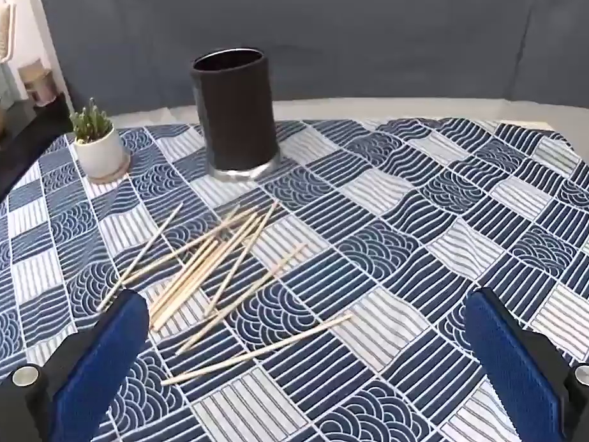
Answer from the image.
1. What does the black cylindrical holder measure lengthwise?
approx. 187 millimetres
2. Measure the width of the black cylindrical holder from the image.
approx. 98 millimetres
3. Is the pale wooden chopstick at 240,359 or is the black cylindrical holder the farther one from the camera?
the black cylindrical holder
